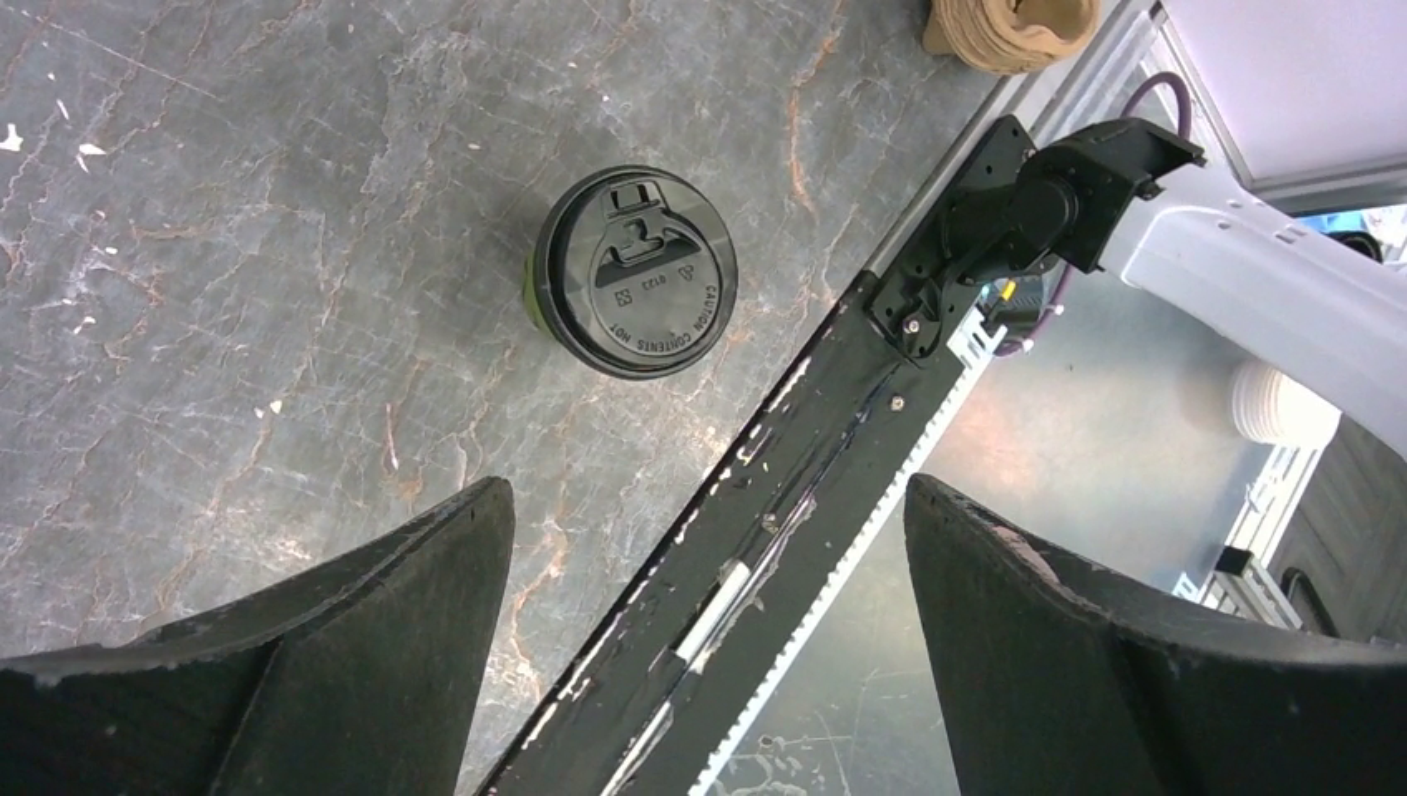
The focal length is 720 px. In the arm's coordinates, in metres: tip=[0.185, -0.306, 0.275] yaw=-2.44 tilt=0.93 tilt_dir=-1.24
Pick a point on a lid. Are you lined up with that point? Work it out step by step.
Lid: pixel (637, 261)
Spot straight below the gripper: (497, 417)
Gap right in the picture: about 0.040 m
Gap up in the picture: about 0.070 m
Picture right, in the arm's axes = (cos(yaw), sin(yaw)) = (cos(-2.44), sin(-2.44)) = (-0.764, -0.645)
Picture up, in the arm's axes = (-sin(yaw), cos(yaw)) = (0.645, -0.764)
Move = gap right * picture right + gap up * picture up = 0.040 * (-0.764, -0.645) + 0.070 * (0.645, -0.764) = (0.015, -0.079) m
Goal = tip + move = (0.185, -0.306) + (0.015, -0.079) = (0.200, -0.385) m
Length of the move = sqrt(0.015^2 + (-0.079)^2) = 0.080 m
Lined up (within 0.02 m)? 0.080 >= 0.02, so no
